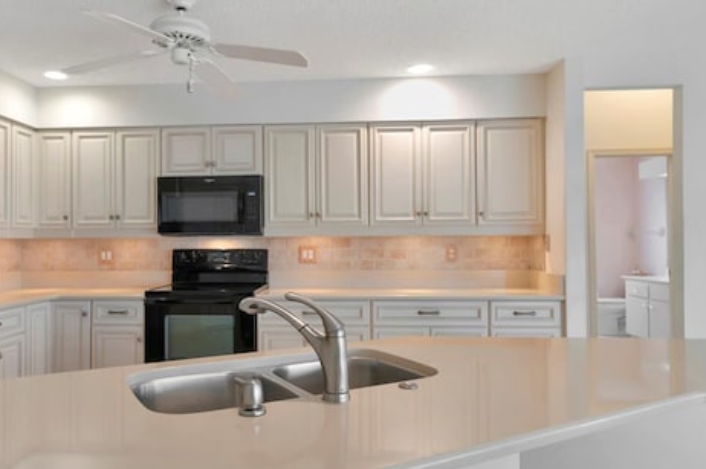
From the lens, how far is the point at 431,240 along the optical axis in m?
4.13

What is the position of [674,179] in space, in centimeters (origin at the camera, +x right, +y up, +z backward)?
(210, 36, -371)

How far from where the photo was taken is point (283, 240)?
4.10m

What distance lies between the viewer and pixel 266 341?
3.50m

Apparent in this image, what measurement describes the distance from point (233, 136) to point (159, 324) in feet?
4.68

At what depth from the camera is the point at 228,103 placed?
382 cm

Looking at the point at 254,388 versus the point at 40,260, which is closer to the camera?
the point at 254,388

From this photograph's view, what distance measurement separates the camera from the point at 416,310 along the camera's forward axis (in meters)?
3.53

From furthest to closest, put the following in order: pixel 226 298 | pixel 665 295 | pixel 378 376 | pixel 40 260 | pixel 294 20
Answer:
pixel 665 295 → pixel 40 260 → pixel 226 298 → pixel 294 20 → pixel 378 376

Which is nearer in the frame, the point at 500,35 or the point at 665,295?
the point at 500,35

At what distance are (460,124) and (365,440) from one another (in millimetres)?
3222

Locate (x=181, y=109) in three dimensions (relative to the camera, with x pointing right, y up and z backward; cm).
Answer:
(-125, 91, -381)

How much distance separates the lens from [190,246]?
4.04m

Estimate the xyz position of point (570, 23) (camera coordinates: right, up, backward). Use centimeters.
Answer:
(115, 112, -299)

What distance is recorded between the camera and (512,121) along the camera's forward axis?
12.6ft

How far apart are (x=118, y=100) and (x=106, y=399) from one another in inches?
127

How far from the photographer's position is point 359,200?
3.83 meters

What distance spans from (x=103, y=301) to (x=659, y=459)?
3280 mm

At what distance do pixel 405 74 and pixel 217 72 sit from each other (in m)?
1.63

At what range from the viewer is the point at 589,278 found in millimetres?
4537

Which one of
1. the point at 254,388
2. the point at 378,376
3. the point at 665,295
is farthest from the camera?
the point at 665,295

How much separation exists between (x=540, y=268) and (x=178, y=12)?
2913 mm
